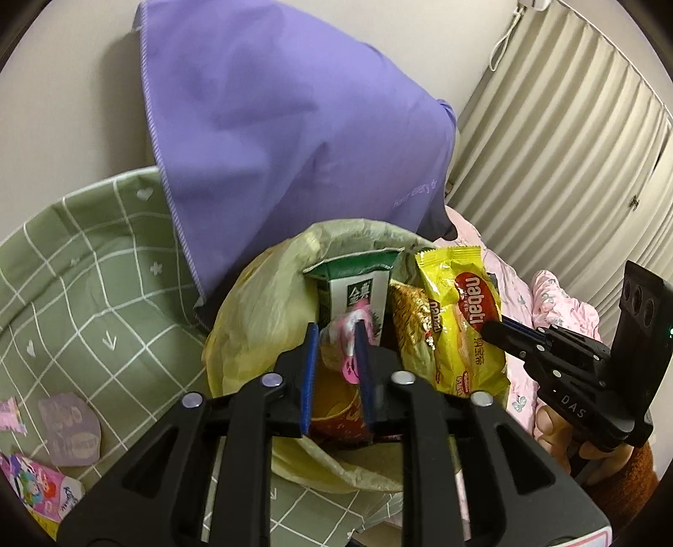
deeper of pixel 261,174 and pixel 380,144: pixel 380,144
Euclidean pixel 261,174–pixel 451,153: 0.857 m
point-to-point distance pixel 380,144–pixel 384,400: 0.326 m
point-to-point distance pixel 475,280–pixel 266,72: 0.239 m
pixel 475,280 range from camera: 0.169 m
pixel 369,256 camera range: 0.210 m
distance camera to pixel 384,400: 0.070 m
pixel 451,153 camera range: 0.812 m
